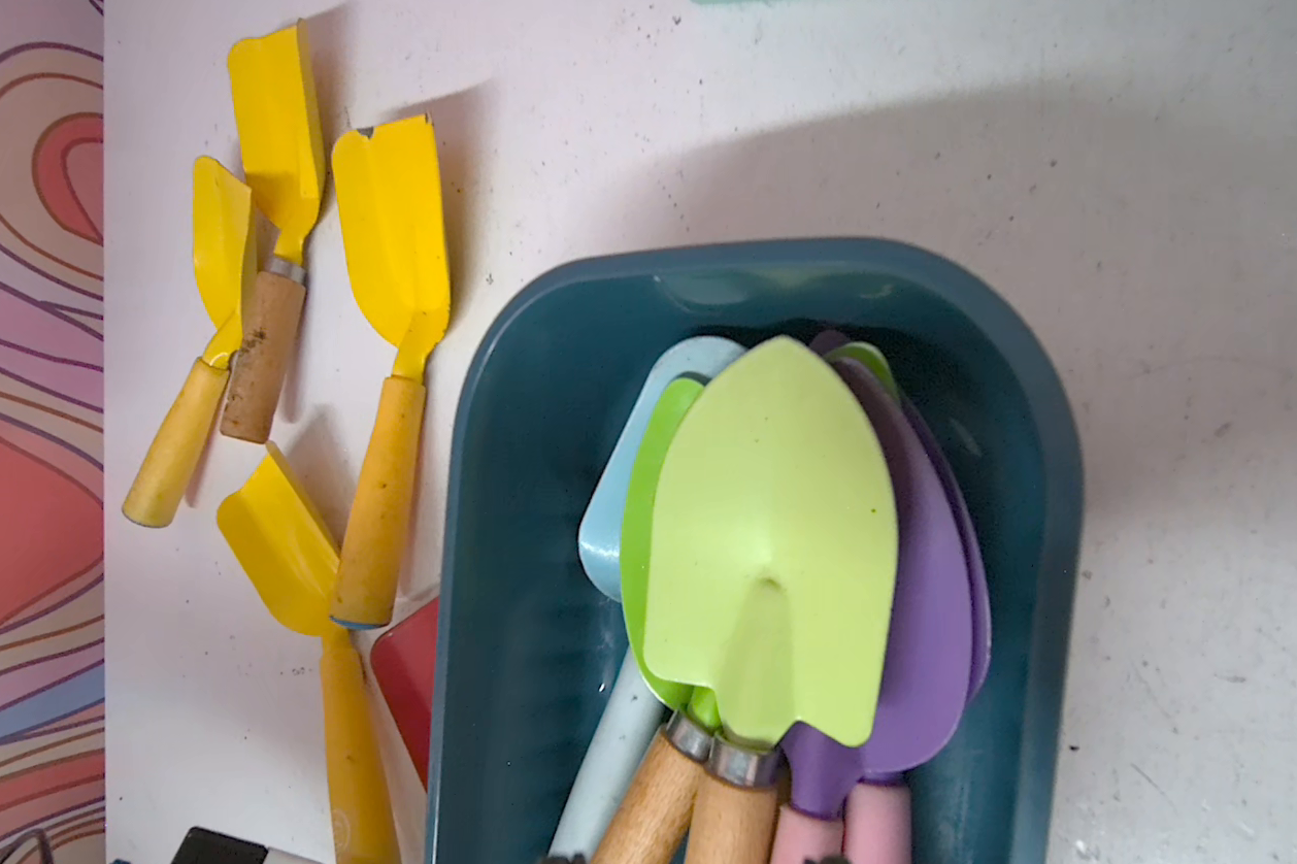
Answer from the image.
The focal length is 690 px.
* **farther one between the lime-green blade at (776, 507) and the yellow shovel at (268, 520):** The yellow shovel.
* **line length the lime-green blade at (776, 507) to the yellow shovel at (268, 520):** 12.0 inches.
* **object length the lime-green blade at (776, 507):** 4.0 inches.
